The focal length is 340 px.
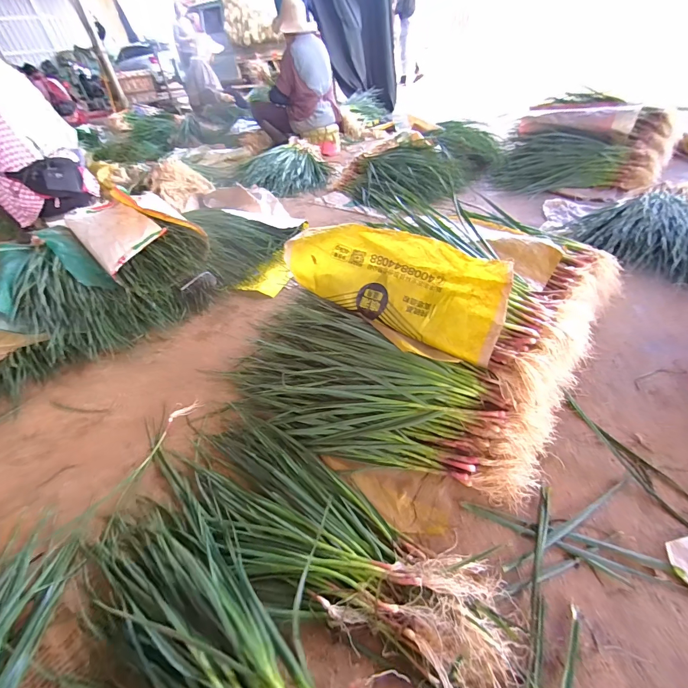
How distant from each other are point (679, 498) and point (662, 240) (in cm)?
99.7

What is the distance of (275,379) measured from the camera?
0.884 meters

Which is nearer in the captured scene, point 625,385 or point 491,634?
point 491,634

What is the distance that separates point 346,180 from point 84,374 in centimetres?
182.8

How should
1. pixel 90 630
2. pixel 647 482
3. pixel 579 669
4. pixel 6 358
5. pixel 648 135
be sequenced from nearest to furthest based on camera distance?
pixel 579 669, pixel 90 630, pixel 647 482, pixel 6 358, pixel 648 135

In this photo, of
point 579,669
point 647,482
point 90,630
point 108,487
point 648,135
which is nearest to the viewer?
point 579,669

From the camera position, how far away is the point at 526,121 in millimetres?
2031

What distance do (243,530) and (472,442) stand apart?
0.489m

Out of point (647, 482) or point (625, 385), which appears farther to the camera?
point (625, 385)

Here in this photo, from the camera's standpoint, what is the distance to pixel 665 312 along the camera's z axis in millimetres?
1033

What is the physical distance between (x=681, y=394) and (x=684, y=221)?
2.613ft

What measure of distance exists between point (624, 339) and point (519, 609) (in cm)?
78.8

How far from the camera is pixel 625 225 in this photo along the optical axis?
127.4cm

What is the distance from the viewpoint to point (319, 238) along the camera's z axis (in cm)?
87.6

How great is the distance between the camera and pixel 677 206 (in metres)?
1.272

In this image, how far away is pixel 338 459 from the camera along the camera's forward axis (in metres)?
0.757

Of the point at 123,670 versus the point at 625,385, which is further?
the point at 625,385

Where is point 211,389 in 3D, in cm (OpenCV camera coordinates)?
(-38.1, 13.0, 96.7)

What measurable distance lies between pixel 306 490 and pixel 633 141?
2390mm

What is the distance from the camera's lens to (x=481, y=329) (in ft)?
2.264

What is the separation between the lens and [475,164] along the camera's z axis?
2143mm

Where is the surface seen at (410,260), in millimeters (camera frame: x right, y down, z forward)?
(159, -198, 798)

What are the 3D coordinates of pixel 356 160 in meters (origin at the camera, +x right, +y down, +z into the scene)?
(0.085, -1.220, 2.235)
